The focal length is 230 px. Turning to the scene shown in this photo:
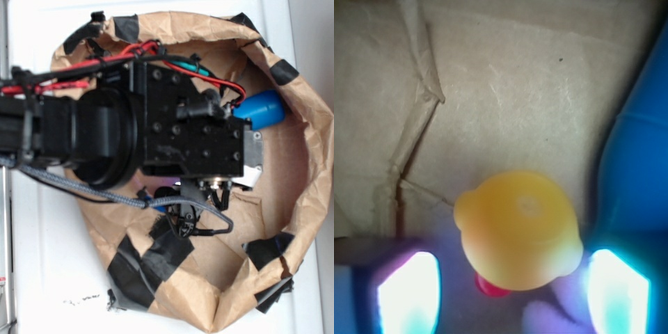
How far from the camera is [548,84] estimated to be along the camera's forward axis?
0.284 ft

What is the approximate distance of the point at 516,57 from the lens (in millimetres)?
86

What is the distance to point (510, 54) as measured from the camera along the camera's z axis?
85 millimetres

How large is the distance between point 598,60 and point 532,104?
0.106 ft

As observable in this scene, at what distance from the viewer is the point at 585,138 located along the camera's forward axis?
0.088 m

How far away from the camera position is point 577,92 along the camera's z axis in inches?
3.44

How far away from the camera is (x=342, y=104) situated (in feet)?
0.267

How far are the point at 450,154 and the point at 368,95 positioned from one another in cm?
3.7

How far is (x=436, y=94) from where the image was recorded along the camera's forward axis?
8.4 cm

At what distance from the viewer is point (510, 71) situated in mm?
85

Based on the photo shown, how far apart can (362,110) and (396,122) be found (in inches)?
0.52

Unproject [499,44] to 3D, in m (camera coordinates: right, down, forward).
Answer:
(-0.001, -0.046, 0.085)

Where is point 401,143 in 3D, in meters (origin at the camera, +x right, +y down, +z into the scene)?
(-0.036, -0.008, 0.083)

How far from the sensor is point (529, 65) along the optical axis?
0.086 metres

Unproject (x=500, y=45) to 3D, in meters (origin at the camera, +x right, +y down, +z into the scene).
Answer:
(0.000, -0.046, 0.085)
